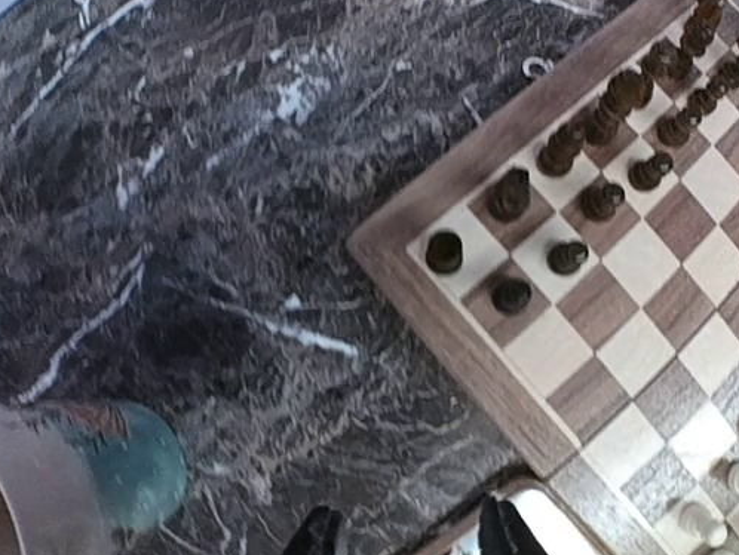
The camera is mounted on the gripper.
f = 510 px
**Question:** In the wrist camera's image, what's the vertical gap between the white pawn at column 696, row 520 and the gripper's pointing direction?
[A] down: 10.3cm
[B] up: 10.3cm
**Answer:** [A] down: 10.3cm

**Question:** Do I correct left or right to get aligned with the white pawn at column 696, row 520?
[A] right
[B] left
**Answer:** [A] right

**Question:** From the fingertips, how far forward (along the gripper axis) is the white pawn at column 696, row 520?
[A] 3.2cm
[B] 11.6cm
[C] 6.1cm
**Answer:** [C] 6.1cm

